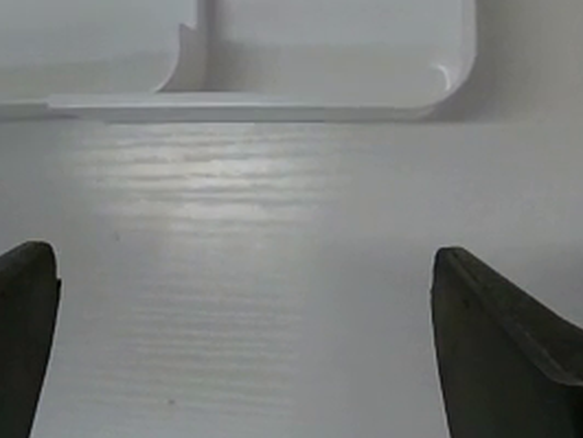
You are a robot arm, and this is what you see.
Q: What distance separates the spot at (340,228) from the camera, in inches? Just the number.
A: 11.8
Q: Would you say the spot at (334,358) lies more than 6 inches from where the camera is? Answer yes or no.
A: yes
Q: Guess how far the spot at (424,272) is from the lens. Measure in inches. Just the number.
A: 11.7
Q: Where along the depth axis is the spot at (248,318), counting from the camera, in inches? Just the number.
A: 12.1
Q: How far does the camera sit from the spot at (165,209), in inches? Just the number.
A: 12.2
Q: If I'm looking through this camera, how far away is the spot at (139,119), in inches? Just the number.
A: 12.2
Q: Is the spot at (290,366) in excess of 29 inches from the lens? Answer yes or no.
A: no
